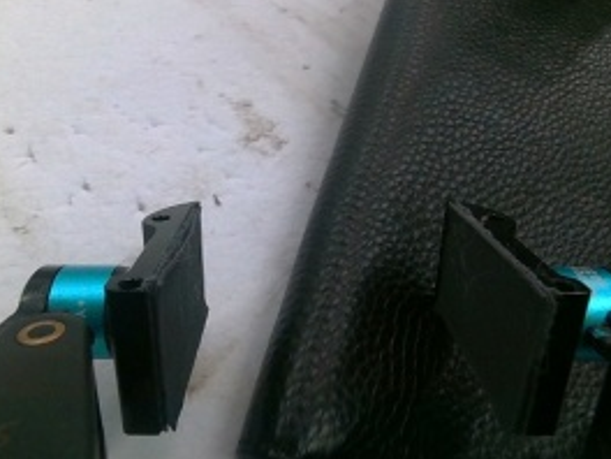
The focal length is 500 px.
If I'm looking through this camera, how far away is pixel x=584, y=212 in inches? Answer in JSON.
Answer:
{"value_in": 5.2}
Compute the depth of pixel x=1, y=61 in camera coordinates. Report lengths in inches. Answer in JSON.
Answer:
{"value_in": 5.3}
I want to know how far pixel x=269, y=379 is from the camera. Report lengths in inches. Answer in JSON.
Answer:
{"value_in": 3.5}
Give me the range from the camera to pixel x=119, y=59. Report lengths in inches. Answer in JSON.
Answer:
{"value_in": 5.8}
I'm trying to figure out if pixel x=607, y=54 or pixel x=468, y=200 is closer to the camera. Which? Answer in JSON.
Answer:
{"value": "pixel x=468, y=200"}
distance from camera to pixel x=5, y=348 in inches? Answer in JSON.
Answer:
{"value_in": 2.3}
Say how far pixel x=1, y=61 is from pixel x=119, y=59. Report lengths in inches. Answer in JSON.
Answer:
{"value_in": 1.3}
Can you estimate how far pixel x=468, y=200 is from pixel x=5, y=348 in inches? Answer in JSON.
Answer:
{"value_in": 4.0}
